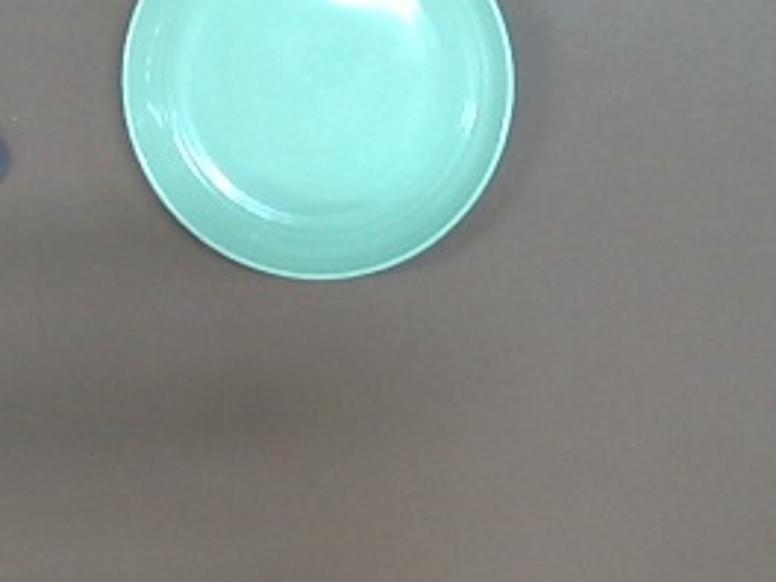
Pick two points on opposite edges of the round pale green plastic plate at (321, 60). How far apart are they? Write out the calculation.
Actual size ≈ 19.7 cm
Edges: (124, 82), (512, 82)
Apparent size = 512 - 124 = 388 px
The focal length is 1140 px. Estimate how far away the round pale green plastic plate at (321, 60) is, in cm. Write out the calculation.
Distance from the camera = focal length × actual size / apparent size = 1140 × 19.7 / 388 = 57.9 cm
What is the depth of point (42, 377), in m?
0.637
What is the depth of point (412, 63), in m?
0.593
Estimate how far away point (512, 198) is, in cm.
60.8
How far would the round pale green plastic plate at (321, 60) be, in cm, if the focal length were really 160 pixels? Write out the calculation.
Distance from the camera = focal length × actual size / apparent size = 160 × 19.7 / 388 = 8.1 cm
